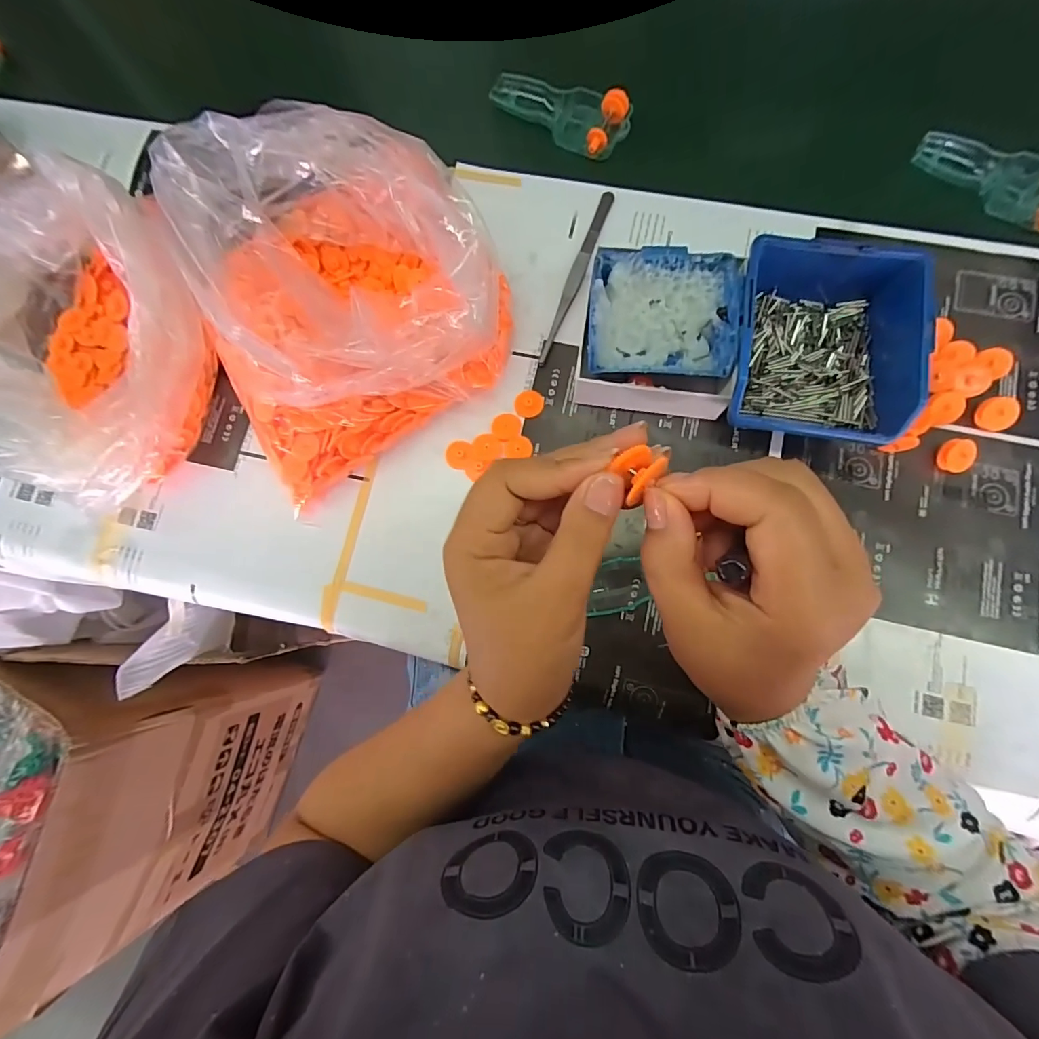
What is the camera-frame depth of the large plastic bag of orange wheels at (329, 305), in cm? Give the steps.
Opposite edges: (206, 112), (374, 459)
Real span parallel to the image plane ~ 27.6 cm
Apparent span = sqrt((374 - 206)**2 + (459 - 112)**2) = 386 px
Focal length ~ 470 px
Distance from the camera = focal length * real span / apparent span = 470 * 27.6 / 386 = 33.6 cm
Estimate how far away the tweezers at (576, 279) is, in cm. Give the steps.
Opposite edges: (610, 191), (539, 366)
Real span parallel to the image plane ~ 14.9 cm
Apparent span = sqrt((610 - 539)**2 + (366 - 191)**2) = 189 px
Distance from the camera = focal length * real span / apparent span = 470 * 14.9 / 189 = 37.1 cm
